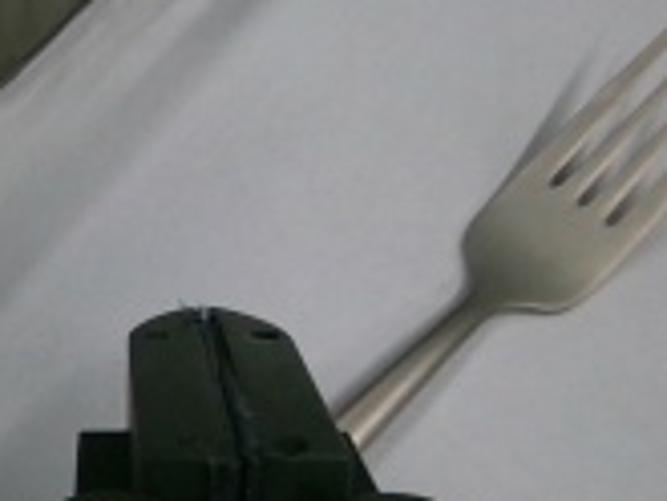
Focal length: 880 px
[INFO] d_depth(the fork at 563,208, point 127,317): 1.3 in
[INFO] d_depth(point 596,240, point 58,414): 1.7 in
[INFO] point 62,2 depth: 6.6 in
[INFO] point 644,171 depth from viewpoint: 7.3 in
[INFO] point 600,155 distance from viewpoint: 7.3 in
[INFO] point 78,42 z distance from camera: 6.8 in
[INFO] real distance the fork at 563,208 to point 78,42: 3.9 in
